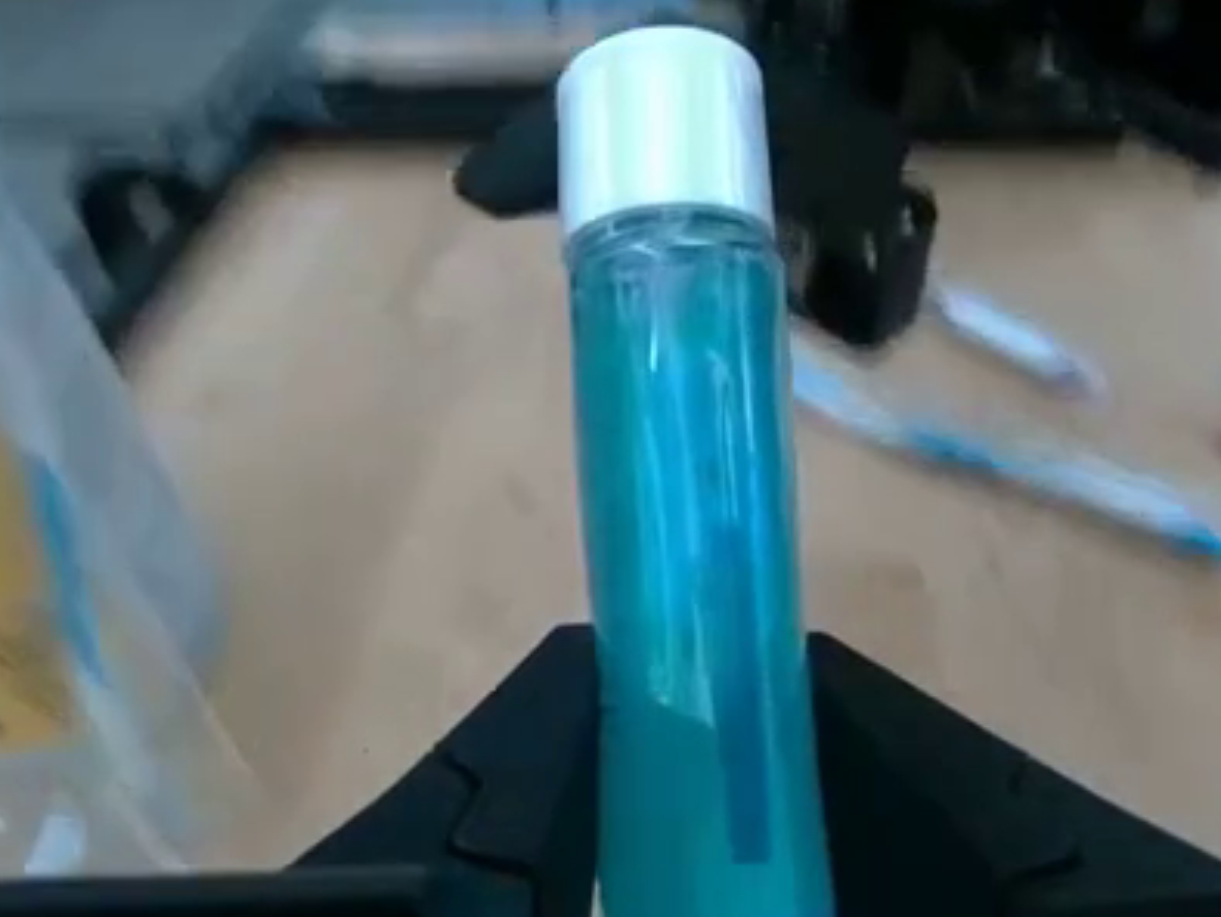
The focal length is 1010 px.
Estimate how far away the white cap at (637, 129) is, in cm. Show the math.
Physical size: about 2.2 cm
Edges: (558, 133), (763, 124)
Apparent size = sqrt((763 - 558)^2 + (133 - 124)^2) = 205 px
Distance = focal length * physical size / apparent size = 1010 * 2.2 / 205 = 10.8 cm
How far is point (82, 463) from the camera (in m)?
0.27
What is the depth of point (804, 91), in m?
0.18
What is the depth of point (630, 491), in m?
0.10
